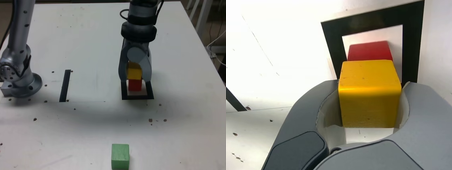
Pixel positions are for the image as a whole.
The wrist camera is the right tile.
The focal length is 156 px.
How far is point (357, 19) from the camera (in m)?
0.15
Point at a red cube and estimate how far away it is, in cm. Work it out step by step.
Location: (369, 50)
Edge pixels: (348, 50), (390, 50)
Apparent span = 390 - 348 = 42 px
Actual span ≈ 4.2 cm
Depth = focal length · actual span / apparent span = 156 · 4.2 / 42 = 15.6 cm
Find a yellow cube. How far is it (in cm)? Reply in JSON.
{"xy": [370, 92], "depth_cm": 9.6}
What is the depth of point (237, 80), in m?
0.22
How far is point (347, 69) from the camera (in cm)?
11.4
